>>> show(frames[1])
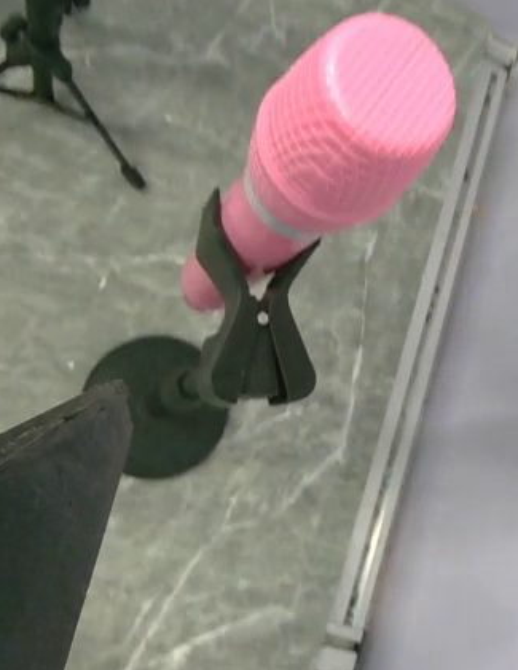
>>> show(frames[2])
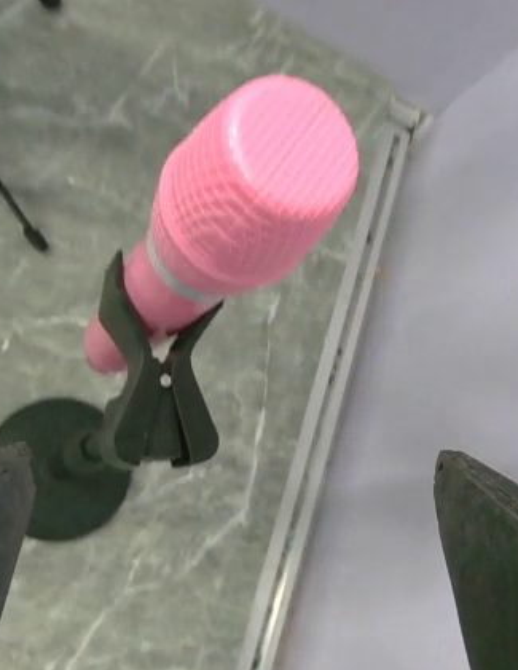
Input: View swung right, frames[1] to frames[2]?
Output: yes
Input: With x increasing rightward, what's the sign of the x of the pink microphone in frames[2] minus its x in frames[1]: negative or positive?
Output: negative
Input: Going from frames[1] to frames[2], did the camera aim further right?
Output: yes
